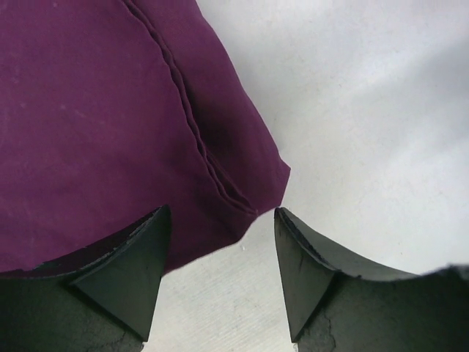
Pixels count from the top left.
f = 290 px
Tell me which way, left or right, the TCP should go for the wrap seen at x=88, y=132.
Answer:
Left
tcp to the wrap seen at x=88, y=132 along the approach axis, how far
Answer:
5.1 centimeters
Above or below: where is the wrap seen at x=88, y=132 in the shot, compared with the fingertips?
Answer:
Above
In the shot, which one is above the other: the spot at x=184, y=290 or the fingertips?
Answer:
The fingertips
